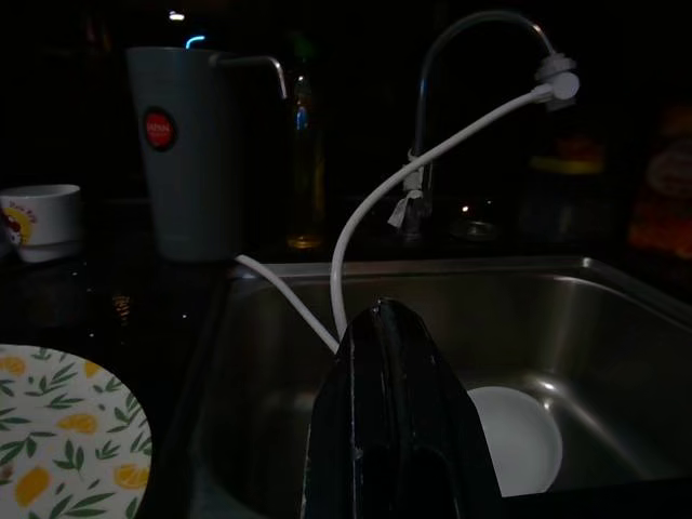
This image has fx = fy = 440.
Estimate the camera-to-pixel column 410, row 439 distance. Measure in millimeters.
65 millimetres
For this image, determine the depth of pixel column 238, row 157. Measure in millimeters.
520 millimetres
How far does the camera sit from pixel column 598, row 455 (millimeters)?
537 millimetres
